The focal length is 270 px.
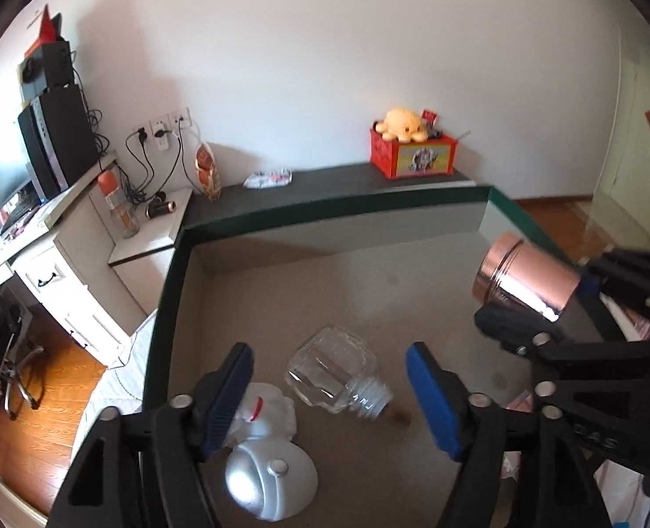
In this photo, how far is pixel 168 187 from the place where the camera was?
99.7 centimetres

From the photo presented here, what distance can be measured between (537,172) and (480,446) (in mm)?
2162

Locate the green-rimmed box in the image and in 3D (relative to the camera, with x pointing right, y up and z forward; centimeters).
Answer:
(334, 206), at (0.7, 4.5, 20.7)

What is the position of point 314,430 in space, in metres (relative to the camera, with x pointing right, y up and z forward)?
(-0.006, -0.092, 0.131)

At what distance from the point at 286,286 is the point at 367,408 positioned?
11.8 centimetres

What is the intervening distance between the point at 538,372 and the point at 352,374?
3.65 inches

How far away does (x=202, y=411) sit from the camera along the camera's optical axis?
0.066m

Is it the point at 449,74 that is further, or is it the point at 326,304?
the point at 449,74

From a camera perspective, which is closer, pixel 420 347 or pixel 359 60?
pixel 420 347

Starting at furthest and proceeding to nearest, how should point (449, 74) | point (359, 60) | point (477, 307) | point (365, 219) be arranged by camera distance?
point (449, 74)
point (359, 60)
point (365, 219)
point (477, 307)

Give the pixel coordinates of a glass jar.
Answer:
[334,374]

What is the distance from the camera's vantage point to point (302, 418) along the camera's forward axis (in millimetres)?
136

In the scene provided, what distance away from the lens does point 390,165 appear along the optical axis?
100.0 centimetres

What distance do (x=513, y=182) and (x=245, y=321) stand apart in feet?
6.321

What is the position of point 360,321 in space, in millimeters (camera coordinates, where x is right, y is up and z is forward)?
(24, -40, 185)

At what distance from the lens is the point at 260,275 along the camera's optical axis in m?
0.221

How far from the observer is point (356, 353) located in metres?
0.143

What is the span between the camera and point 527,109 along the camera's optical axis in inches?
43.04

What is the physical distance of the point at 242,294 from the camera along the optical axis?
207mm
